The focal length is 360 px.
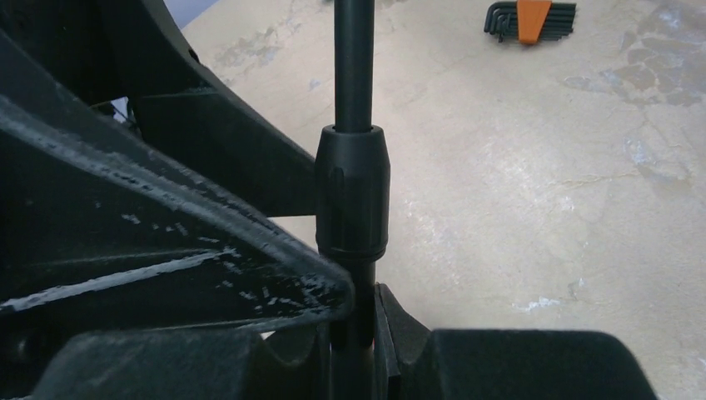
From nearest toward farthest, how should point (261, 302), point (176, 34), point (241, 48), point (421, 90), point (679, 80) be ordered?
1. point (261, 302)
2. point (176, 34)
3. point (679, 80)
4. point (421, 90)
5. point (241, 48)

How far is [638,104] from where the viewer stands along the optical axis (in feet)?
0.910

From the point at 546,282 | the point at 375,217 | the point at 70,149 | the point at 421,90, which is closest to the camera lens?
the point at 70,149

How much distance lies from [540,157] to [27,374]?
1.030 feet

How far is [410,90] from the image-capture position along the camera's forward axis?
1.221 ft

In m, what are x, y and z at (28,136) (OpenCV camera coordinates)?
(-0.061, -0.012, 0.066)

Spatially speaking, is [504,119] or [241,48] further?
[241,48]

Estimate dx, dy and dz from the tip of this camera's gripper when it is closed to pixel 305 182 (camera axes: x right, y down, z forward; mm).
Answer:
(-20, -45, 2)

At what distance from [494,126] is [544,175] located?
0.064m

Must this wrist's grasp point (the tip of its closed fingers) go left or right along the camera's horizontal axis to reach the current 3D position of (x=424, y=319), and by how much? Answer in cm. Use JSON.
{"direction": "right", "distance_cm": 5.1}

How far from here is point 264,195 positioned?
14.9cm

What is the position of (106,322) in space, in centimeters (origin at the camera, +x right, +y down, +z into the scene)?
(-6.0, 2.8, 8.5)

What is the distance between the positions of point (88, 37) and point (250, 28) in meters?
0.486

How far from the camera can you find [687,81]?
0.271 meters

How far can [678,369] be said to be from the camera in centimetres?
20.7

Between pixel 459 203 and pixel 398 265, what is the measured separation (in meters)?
0.072

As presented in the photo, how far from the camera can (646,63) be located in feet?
0.946

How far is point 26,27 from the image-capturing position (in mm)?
94

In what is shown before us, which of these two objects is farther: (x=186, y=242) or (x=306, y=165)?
(x=306, y=165)

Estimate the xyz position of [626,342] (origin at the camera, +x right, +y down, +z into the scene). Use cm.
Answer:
(16.5, 8.5, 22.1)

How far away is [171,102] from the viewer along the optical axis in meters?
0.133

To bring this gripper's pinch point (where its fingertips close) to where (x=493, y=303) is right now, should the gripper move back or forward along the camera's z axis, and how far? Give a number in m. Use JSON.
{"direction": "forward", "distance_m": 0.113}

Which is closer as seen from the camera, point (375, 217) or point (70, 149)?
point (70, 149)

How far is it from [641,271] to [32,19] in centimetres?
31.8

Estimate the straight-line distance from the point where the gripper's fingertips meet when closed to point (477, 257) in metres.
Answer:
0.161

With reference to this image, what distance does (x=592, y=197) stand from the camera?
0.263 meters

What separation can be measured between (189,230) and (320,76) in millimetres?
393
